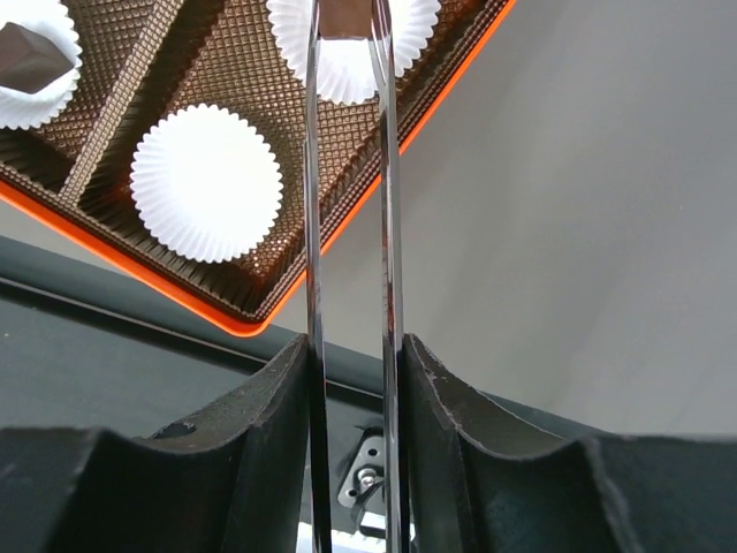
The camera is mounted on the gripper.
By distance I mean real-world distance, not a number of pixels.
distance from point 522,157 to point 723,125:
11 cm.
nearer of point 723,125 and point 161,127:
Point 161,127.
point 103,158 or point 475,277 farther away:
Point 475,277.
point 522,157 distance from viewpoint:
25 cm.
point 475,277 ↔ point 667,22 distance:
16 cm.
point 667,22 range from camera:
22 cm.
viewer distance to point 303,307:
28 cm.
